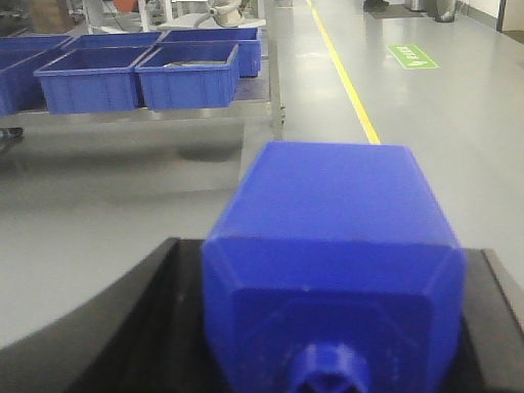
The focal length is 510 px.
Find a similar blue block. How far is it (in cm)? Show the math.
Pixel: (335, 280)
Endpoints: (203, 285), (462, 295)
Span in the image = √((462 − 203)² + (295 − 285)²) = 259 px
Real span ≈ 4.1 cm
Distance from the camera = focal length × real span ÷ span in the image = 510 × 4.1 ÷ 259 = 8.1 cm
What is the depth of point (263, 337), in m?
0.077
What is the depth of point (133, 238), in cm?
191.0
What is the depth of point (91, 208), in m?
2.116
